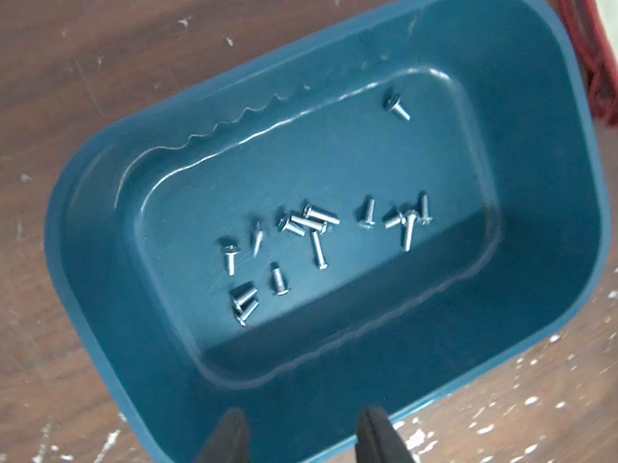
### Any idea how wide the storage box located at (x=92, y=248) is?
roughly 161 mm

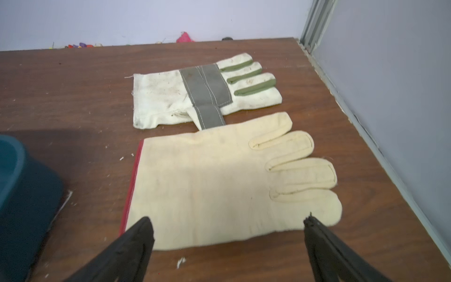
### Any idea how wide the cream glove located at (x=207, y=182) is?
roughly 135 mm

